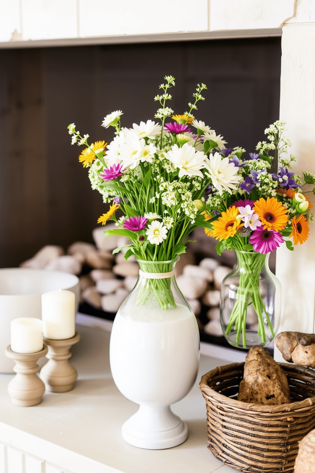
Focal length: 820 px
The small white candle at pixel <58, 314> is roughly 0.2 feet across.
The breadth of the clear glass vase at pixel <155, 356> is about 0.5 feet.
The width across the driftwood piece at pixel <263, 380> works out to 0.3 feet.
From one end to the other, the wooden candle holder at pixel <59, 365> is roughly 0.3 feet.
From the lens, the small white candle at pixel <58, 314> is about 4.7 feet away.
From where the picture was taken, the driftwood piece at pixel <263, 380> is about 4.0 feet away.
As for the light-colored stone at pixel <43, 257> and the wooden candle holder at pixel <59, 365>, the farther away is the light-colored stone.
